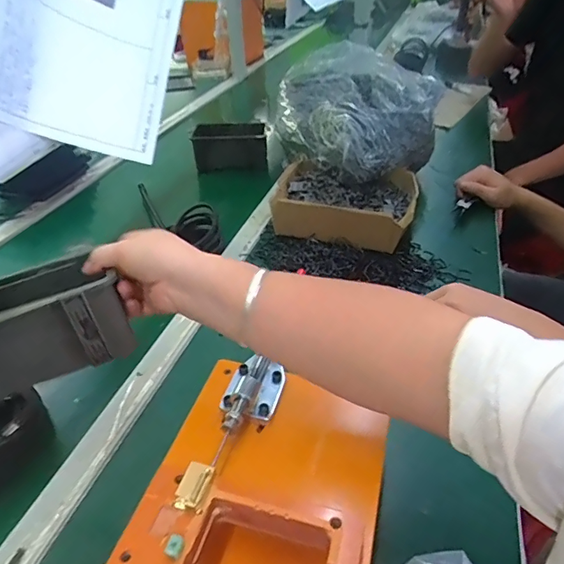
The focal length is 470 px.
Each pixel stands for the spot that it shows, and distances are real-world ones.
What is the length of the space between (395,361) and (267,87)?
1.58 m

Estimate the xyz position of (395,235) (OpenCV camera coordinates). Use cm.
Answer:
(17.8, -7.2, 72.8)

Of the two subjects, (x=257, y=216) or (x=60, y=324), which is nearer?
(x=60, y=324)

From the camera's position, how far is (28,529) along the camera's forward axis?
1.398 ft

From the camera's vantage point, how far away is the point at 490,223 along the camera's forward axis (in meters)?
0.81

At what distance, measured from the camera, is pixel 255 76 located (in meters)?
1.70

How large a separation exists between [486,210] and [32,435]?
2.535ft

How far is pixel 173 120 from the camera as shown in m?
1.26

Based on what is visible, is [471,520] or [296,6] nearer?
[471,520]

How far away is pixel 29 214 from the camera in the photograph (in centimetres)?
87.5

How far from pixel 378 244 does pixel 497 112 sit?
4.894ft

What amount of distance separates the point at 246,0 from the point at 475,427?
5.171 feet

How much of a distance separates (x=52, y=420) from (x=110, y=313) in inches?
9.05

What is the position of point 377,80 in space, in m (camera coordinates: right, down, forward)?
(0.177, -0.373, 0.865)

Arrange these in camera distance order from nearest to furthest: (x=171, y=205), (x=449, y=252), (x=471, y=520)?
1. (x=471, y=520)
2. (x=449, y=252)
3. (x=171, y=205)

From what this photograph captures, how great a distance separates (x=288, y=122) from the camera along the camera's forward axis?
2.895ft

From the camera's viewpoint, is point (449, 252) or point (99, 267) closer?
point (99, 267)

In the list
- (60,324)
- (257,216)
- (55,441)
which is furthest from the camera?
(257,216)

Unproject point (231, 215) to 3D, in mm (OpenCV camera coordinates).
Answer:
(-114, -150, 1049)

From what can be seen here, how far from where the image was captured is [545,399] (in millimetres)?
264

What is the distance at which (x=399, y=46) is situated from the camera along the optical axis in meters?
1.47

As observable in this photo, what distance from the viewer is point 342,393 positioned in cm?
36.1

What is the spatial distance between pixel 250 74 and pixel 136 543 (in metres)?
1.64
